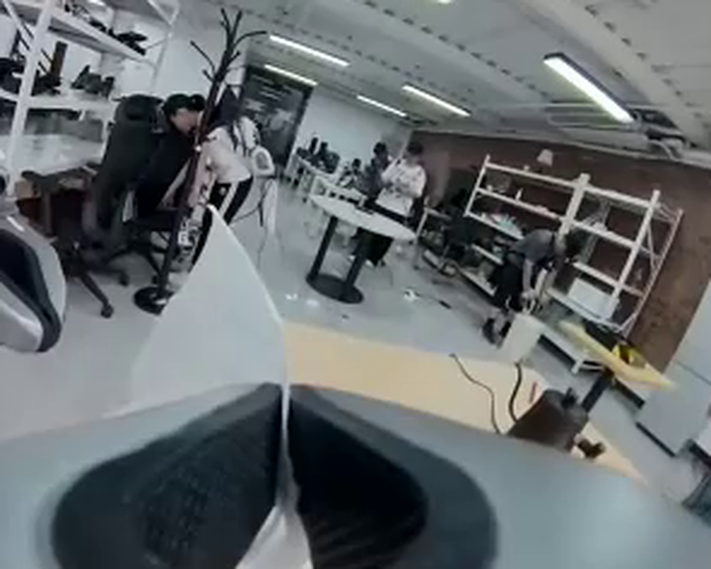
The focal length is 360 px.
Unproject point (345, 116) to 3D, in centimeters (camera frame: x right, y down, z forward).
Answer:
(-9.7, -265.0, 537.9)

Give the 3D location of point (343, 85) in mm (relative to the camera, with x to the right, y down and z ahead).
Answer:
(-111, -3038, 5045)

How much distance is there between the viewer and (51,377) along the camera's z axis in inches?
47.07

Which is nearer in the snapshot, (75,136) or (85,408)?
(85,408)

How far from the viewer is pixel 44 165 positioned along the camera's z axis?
4.677 ft

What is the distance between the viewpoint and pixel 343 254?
4.609m

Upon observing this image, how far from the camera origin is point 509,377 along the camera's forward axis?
116.5 cm

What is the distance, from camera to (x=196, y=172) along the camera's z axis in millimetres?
1823

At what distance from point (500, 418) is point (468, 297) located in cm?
427.9

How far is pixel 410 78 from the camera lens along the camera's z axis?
491.3 centimetres

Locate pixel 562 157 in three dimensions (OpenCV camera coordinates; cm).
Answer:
(311.3, -171.9, 490.9)

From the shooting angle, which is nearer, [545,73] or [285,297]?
[285,297]

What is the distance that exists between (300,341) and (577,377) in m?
3.725

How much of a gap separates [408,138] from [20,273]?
6202mm

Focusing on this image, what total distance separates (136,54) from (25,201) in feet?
4.844

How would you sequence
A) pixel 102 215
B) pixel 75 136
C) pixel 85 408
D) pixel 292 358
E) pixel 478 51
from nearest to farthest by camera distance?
pixel 292 358, pixel 85 408, pixel 102 215, pixel 75 136, pixel 478 51

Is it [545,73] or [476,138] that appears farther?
[476,138]

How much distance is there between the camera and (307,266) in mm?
3729

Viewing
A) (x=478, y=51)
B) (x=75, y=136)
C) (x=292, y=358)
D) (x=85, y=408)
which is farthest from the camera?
(x=478, y=51)

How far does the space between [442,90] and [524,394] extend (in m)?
5.190

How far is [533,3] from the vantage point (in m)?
1.950

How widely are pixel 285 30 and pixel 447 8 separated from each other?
103.73 inches

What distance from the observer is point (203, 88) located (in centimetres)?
461.6
